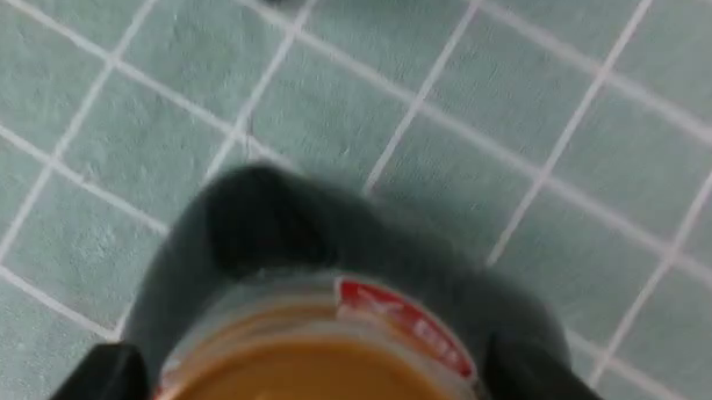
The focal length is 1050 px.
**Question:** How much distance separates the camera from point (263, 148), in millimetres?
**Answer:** I'd estimate 358 millimetres.

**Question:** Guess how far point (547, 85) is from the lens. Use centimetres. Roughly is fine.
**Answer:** The depth is 36 centimetres.

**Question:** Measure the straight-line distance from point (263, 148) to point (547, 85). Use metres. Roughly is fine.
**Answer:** Roughly 0.10 metres.

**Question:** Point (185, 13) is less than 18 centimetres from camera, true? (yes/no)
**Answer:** No.

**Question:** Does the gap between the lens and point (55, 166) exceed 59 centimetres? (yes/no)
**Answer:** No.

